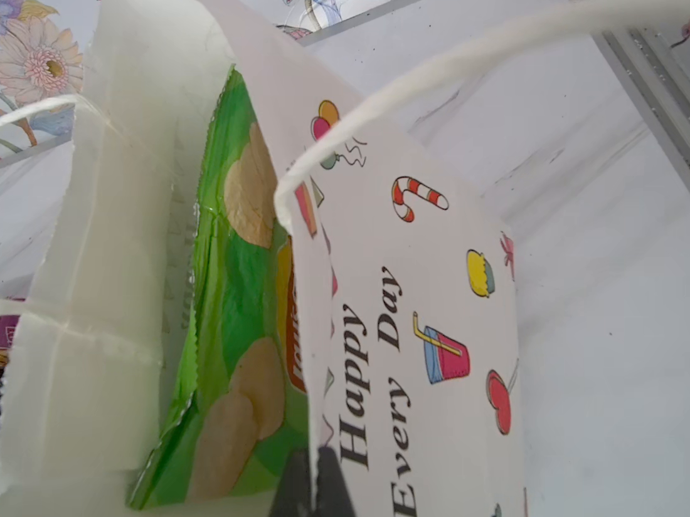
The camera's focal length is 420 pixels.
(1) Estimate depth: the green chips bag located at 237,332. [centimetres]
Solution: 15.2 cm
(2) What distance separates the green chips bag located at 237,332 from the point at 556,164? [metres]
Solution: 0.324 m
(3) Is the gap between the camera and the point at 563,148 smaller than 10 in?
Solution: no
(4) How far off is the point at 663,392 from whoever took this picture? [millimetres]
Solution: 301 mm
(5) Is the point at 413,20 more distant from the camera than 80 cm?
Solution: no
